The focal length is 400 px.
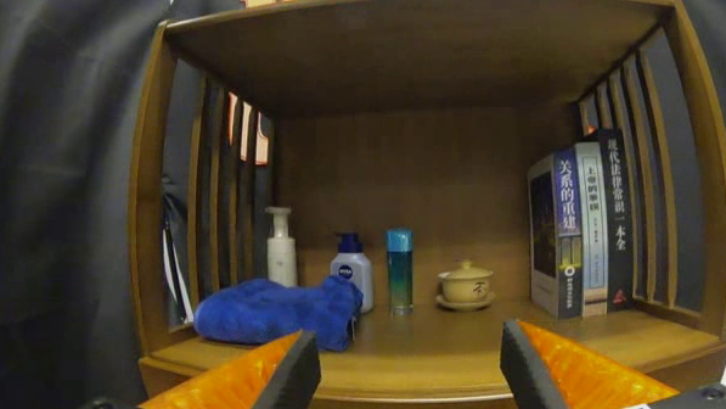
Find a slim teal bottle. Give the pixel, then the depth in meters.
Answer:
(399,270), 0.592 meters

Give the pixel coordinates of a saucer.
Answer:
(466, 306)

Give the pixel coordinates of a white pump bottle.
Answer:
[281,247]

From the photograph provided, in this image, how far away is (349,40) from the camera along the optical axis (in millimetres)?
421

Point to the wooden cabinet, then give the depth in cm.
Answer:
[709, 203], 27.3 cm

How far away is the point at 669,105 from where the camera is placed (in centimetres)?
87.3

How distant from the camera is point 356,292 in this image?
1.705 feet

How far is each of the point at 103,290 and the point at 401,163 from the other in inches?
36.94

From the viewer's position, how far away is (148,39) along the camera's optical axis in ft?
3.99

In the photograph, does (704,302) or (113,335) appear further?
(113,335)

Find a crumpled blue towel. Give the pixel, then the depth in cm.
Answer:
[279, 312], 40.0 cm

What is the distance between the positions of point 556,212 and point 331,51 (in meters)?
0.37

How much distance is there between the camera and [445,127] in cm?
67.6

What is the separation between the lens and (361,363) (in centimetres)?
37.3

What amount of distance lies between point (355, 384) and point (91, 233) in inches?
38.90

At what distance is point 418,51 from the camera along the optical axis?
45.0 cm

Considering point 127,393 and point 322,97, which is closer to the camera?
point 322,97

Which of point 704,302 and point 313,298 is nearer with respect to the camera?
point 704,302

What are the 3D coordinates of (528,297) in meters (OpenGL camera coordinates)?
(0.274, -0.186, -0.617)

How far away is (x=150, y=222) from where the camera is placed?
361 millimetres

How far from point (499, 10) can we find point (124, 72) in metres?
1.24

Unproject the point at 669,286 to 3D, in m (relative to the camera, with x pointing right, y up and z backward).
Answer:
(0.343, -0.118, -0.346)
